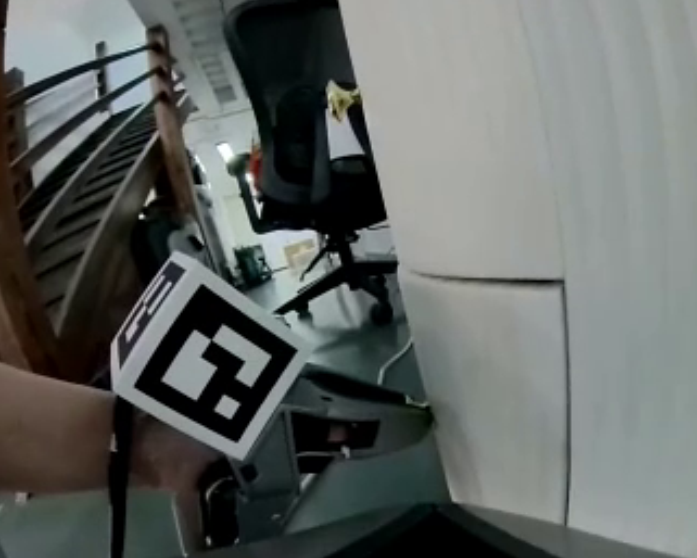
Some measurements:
From the lens, the point at x=218, y=83 is about 425.2 cm away.
Comparing the point at x=326, y=457 with the point at x=292, y=430, the object at greater depth is the point at x=326, y=457.
The camera is separated from the point at x=233, y=324 by 14.8 cm.
The point at x=272, y=53 sits 94.2 cm from the camera.
As far as I can tell, the point at x=628, y=255 is 7.6 cm from the camera.
Looking through the camera, the point at x=261, y=454 is about 15.2 cm away.
